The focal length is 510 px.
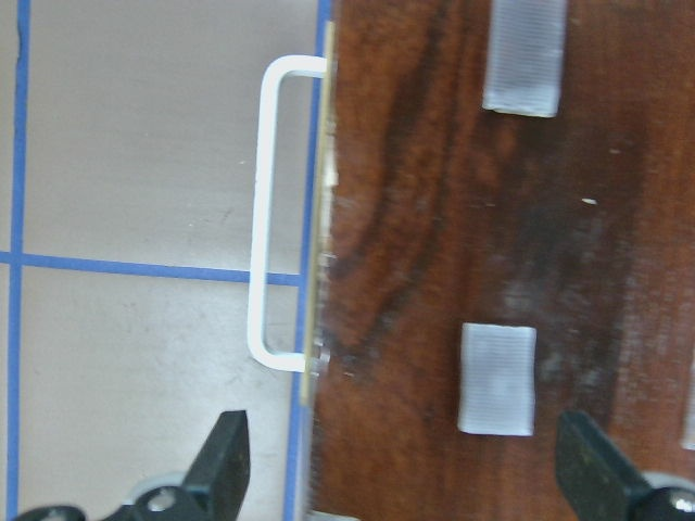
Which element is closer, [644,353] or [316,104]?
[644,353]

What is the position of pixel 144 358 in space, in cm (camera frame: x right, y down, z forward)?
(-17.8, 8.4, 42.8)

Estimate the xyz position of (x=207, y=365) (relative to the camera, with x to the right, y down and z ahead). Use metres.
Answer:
(-0.126, 0.090, 0.432)

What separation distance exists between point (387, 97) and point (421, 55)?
0.023m

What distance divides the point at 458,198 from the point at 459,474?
13.2 cm

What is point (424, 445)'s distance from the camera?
0.239m

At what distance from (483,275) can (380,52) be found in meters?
0.108

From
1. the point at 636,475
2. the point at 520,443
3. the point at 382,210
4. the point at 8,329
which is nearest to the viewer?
the point at 636,475

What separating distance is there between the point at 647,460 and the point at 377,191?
7.50 inches

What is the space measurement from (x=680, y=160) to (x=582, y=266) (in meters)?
0.068

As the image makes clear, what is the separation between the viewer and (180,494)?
9.9 centimetres

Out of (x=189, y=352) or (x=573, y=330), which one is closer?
(x=573, y=330)

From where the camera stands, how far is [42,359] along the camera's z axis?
42.0cm

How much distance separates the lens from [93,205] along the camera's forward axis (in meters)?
0.413

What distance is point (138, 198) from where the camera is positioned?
416 mm

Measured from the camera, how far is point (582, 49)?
0.734 ft

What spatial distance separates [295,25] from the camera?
1.346 feet

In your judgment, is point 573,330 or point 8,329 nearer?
point 573,330

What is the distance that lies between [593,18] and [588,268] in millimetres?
111

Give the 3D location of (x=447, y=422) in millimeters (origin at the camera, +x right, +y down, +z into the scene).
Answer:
(43, 77, 239)

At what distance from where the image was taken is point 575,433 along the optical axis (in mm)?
128

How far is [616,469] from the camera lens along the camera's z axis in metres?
0.109

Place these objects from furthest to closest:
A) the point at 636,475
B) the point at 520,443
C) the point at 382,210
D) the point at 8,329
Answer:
the point at 8,329, the point at 520,443, the point at 382,210, the point at 636,475
